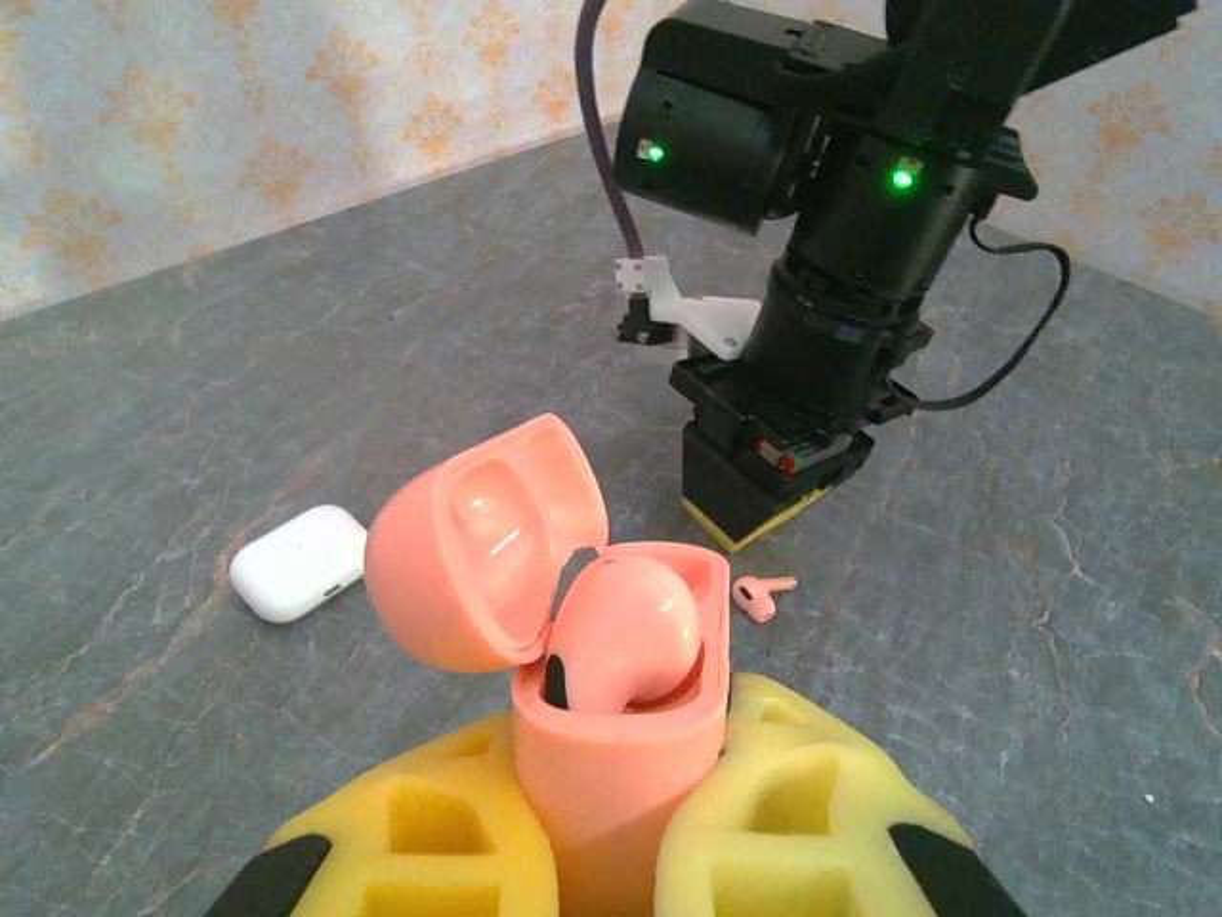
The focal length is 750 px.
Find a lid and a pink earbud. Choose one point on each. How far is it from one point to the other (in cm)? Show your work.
Lid: at (482, 549), depth ≈ 7.8 cm
Pink earbud: at (625, 631), depth ≈ 7.2 cm
Gap across the image ≈ 1.6 cm
Depth gap = 7.8 - 7.2 = 0.6 cm
Distance = sqrt(gap across the image^2 + depth gap^2) = sqrt(1.6^2 + 0.6^2) = 1.7 cm
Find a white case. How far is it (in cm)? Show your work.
Location: (294, 568)
Edges: (244, 599), (362, 525)
Span in the image = sqrt((362 - 244)^2 + (599 - 525)^2) = 139 px
Physical span ≈ 5.9 cm
Distance from the camera = focal length * physical span / span in the image = 750 * 5.9 / 139 = 31.8 cm
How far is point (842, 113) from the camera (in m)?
0.246
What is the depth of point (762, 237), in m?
0.608
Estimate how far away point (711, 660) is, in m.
0.079
